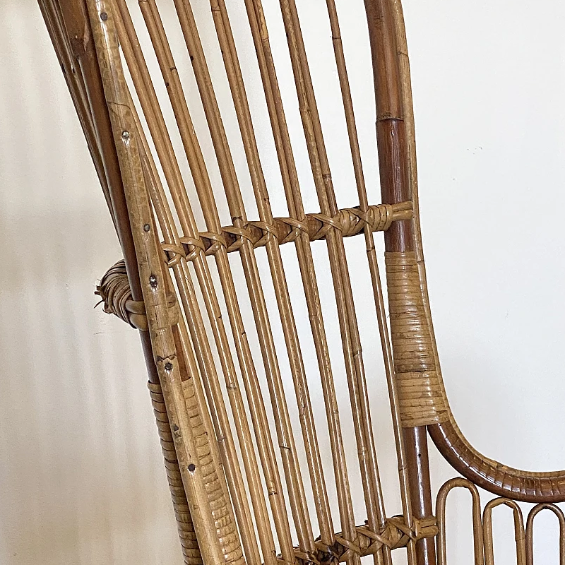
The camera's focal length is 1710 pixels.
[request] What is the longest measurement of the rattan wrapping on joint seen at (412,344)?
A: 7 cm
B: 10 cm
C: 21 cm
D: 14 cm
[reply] D
